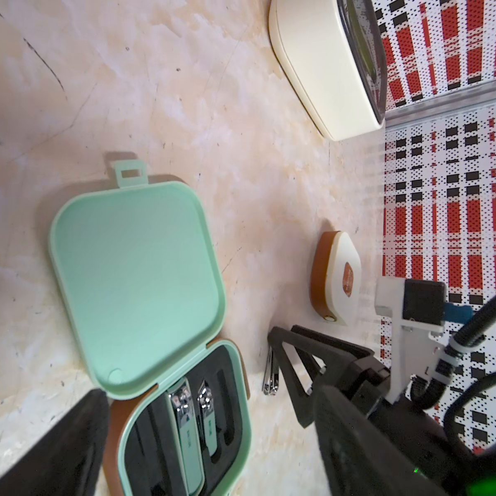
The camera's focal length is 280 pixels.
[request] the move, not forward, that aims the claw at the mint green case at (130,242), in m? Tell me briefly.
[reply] Move the gripper 0.046m left and 0.015m up.
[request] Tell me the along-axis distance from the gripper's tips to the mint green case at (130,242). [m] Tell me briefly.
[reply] Something like 0.086m.
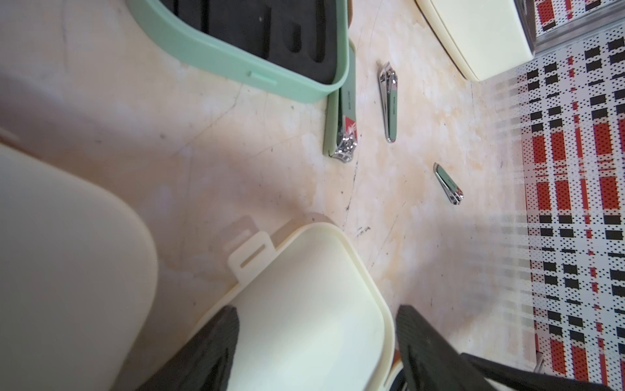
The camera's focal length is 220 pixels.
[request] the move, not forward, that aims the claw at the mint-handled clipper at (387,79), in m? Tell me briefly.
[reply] Move the gripper 0.060m right and 0.085m up.
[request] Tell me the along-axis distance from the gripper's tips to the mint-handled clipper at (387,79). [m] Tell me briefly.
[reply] Something like 0.137m.
